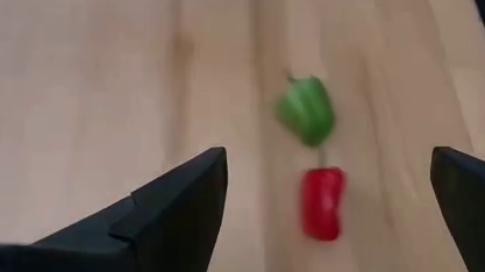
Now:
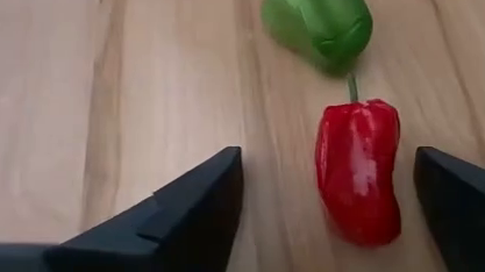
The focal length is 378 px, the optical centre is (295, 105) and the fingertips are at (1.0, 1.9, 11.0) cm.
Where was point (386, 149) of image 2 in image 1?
[337, 193]
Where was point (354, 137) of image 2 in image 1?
[320, 185]
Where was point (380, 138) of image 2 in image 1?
[335, 188]
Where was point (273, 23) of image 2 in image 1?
[281, 114]
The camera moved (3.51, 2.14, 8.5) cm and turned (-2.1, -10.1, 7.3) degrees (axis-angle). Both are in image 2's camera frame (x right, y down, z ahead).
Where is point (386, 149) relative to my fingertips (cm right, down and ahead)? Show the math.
Match in image 1: (337, 193)
Lens distortion: small
Without the rotation = (337, 193) rotated by (2.1, 10.1, -7.3) degrees = (416, 171)
Parallax in x = 416 - 386 = 30 px
Pixels from centre = 416 - 295 = 121 px
Depth = (focal length × move right - pixels from centre × move ahead) / parallax = (378 × 3.51 - 121 × 8.5) / 30 = (1326.78 - 1028.5) / 30 = 298.28 / 30 = 9.9 cm
Right of the camera = (x - centre x) × depth / focal length = (386 - 295) × 9.9 / 378 = 2.4 cm
Down from the camera = (y - centre y) × depth / focal length = (149 - 105) × 9.9 / 378 = 1.2 cm
Offset = (right, down, depth) - fingertips = (2.4, 1.2, 9.9) - (1.0, 1.9, 11.0) = (1.4, -0.7, -1.1) cm
Between the fingers? maybe
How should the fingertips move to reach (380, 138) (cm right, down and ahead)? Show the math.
Match in image 1: (335, 188)
Lens distortion: small
Without the rotation = (335, 188) rotated by (2.1, 10.1, -7.3) degrees = (414, 166)
Parallax in x = 414 - 380 = 34 px
Pixels from centre = 414 - 295 = 119 px
Depth = (focal length × move right - pixels from centre × move ahead) / parallax = (378 × 3.51 - 119 × 8.5) / 34 = (1326.78 - 1011.5) / 34 = 315.28 / 34 = 9.3 cm
Right of the camera = (x - centre x) × depth / focal length = (380 - 295) × 9.3 / 378 = 2.1 cm
Down from the camera = (y - centre y) × depth / focal length = (138 - 105) × 9.3 / 378 = 0.8 cm
Offset = (right, down, depth) - fingertips = (2.1, 0.8, 9.3) - (1.0, 1.9, 11.0) = (1.1, -1.1, -1.7) cm
Between the fingers? maybe
